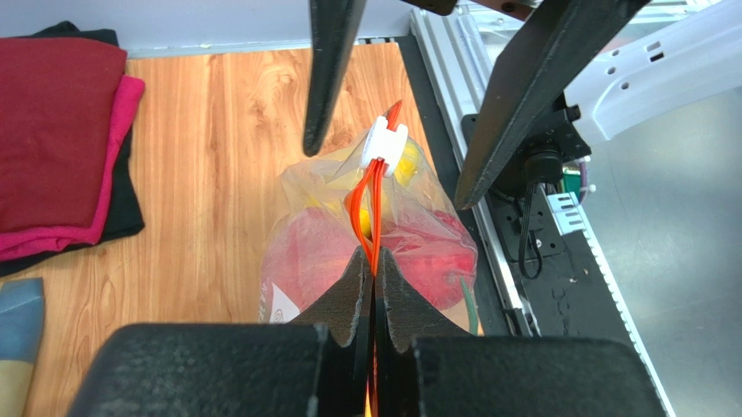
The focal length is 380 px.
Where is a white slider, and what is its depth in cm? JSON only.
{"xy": [386, 148], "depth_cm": 10.5}
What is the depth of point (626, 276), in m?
0.428
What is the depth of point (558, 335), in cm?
39.3
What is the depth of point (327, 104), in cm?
12.6
